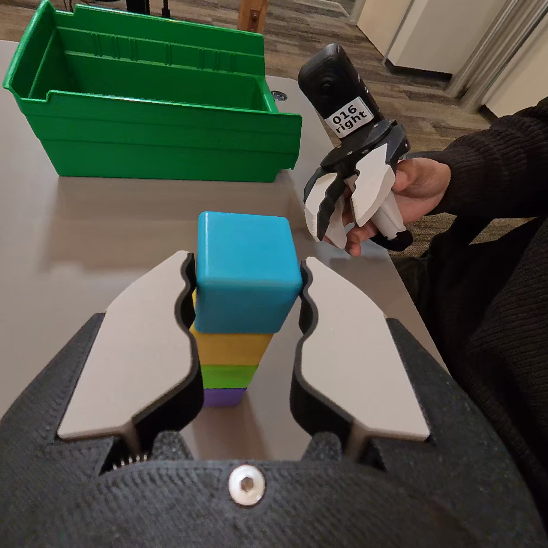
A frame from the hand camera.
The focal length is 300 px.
What's the camera's distance to the green plastic bin seen at x=165, y=138? (in millimetres) Leave out the unit.
321
Distance from camera to the point at x=108, y=91: does it exceed 810 mm? Answer yes or no.
No.
The point at x=93, y=307 closer than 400 mm to the lens? Answer yes or no.
Yes.
